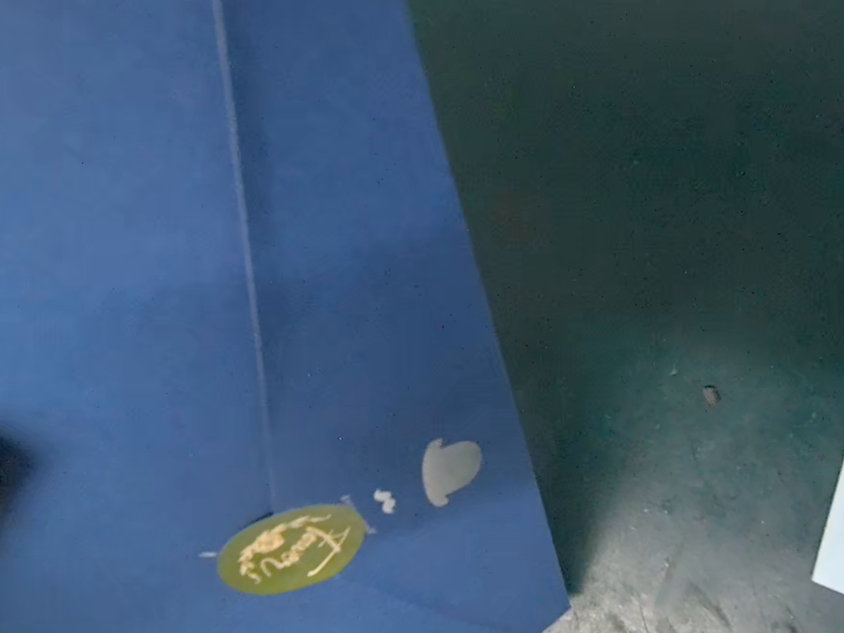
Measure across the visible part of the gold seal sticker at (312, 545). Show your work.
Real size ≈ 3.5 cm
Endpoints: (218, 571), (368, 531)
Size in the image = √((368 - 218)² + (571 - 531)²) = 155 px
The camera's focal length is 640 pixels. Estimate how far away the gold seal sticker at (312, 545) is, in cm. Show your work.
Depth = focal length · real size / size in the image = 640 · 3.5 / 155 = 14.5 cm
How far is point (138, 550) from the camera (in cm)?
13.3
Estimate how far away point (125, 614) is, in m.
0.143
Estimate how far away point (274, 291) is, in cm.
10.7
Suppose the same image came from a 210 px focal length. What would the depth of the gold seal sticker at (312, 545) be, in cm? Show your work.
Depth = focal length · real size / size in the image = 210 · 3.5 / 155 = 4.7 cm
